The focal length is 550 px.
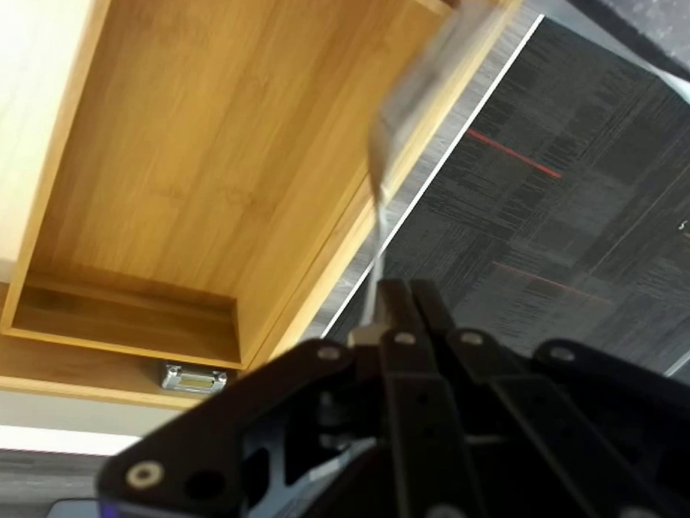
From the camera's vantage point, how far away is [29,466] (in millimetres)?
1473

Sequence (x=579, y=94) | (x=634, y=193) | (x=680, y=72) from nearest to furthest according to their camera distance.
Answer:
1. (x=680, y=72)
2. (x=579, y=94)
3. (x=634, y=193)

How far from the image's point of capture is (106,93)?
291 millimetres

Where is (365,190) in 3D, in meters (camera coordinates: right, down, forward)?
(0.011, -0.038, 0.309)

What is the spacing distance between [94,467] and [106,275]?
4.826ft

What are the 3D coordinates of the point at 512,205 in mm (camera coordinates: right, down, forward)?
(444, -142, 1501)

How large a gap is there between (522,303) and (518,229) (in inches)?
12.34

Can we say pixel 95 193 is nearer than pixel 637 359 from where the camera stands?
Yes

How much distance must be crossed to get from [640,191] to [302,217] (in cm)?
155.4

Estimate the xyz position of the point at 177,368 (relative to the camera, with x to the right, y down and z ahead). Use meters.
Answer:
(-0.110, 0.071, 0.353)

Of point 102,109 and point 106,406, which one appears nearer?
point 102,109

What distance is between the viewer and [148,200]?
13.32 inches

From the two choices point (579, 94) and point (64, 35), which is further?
point (579, 94)

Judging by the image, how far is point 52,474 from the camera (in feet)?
4.998

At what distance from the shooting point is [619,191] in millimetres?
1602

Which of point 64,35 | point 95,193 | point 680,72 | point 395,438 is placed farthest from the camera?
point 95,193

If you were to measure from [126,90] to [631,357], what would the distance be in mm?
2290

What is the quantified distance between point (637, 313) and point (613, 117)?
0.872 meters

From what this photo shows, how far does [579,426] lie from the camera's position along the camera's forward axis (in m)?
0.093

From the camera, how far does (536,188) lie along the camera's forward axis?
1.493 metres

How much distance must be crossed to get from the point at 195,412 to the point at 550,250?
168.1 cm

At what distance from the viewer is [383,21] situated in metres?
0.314

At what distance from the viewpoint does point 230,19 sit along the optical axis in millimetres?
291
